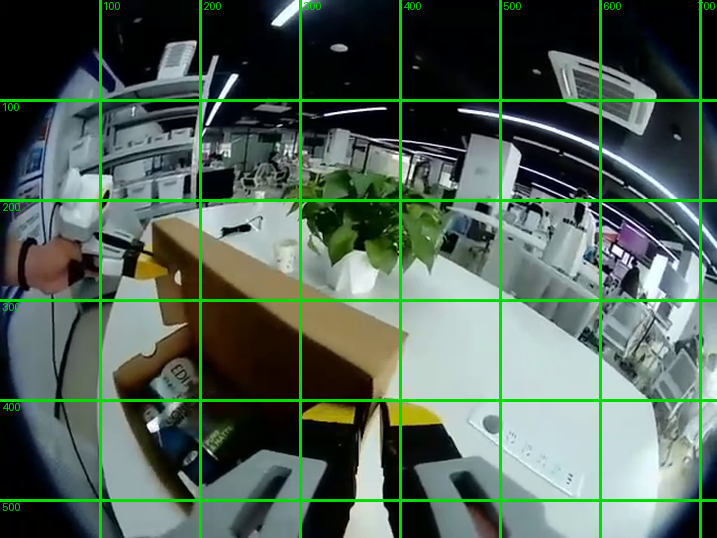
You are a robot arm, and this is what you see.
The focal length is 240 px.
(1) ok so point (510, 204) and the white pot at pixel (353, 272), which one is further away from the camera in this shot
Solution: I'd go with point (510, 204).
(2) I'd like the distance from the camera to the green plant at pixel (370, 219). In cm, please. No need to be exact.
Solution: Somewhere near 48 centimeters.
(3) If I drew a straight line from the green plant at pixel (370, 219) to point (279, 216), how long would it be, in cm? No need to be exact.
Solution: Roughly 81 centimeters in a straight line.
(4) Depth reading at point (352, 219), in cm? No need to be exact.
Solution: Around 46 centimeters.
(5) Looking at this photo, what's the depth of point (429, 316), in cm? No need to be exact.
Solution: Looks like 58 centimeters.
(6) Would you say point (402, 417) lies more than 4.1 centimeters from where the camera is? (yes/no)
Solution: yes
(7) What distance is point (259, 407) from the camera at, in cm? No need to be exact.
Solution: It's roughly 21 centimeters from the lens.
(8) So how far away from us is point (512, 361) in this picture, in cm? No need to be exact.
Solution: It's about 47 centimeters away.
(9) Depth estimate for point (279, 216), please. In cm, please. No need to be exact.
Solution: The depth is 110 centimeters.
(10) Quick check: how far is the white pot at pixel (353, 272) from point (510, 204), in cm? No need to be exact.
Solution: About 608 centimeters apart.
